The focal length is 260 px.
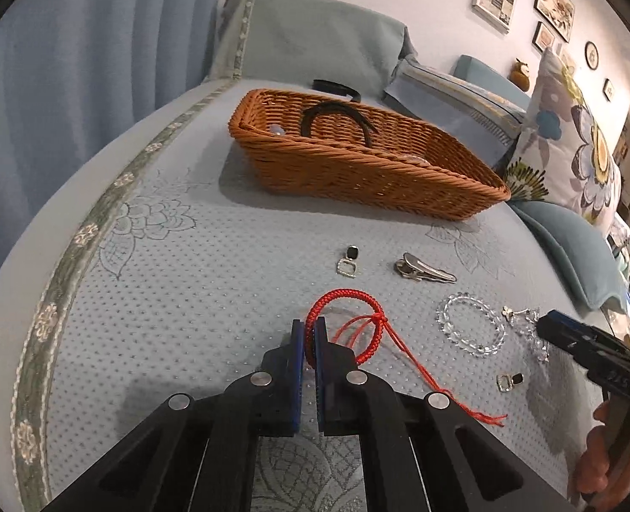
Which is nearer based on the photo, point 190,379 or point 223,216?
point 190,379

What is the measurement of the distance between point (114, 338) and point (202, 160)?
0.207m

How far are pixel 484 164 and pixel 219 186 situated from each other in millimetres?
301

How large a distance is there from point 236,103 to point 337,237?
0.451 metres

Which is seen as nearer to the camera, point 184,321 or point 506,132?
point 184,321

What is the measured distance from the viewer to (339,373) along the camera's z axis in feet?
0.248

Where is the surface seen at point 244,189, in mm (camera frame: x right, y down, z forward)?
(-62, -60, 223)

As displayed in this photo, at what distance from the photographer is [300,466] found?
0.090m

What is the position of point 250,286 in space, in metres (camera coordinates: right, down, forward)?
(-0.039, 0.018, 0.154)

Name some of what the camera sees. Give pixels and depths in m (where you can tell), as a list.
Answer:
- green floral border strip [50, 304]
- plain teal pillow [566, 245]
- big floral print pillow [574, 137]
- pale blue quilted bedspread [191, 278]: 0.148 m

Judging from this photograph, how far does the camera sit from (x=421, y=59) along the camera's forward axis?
1009 millimetres

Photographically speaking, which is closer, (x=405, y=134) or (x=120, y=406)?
(x=120, y=406)

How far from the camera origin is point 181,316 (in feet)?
0.424

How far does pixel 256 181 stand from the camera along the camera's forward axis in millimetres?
235

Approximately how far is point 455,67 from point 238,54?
1140mm

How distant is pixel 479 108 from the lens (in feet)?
1.682

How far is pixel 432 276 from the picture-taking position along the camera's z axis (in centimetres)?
18.9

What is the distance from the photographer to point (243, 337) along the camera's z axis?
0.427ft
